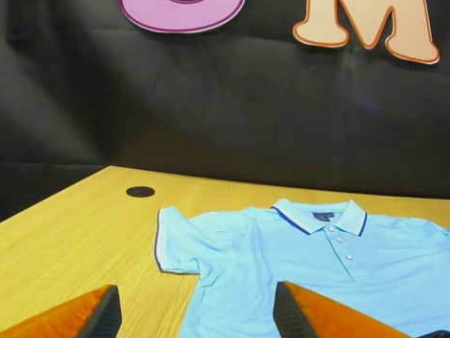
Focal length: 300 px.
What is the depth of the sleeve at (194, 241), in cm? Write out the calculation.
True size ≈ 9.1 cm
Opposite edges: (155, 238), (227, 245)
Size in the image = √((227 − 155)² + (245 − 238)²) = 72 px
Depth = focal length × true size / size in the image = 300 × 9.1 / 72 = 37.9 cm
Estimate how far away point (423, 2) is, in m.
0.441
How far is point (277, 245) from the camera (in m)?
0.387
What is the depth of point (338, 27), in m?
0.501
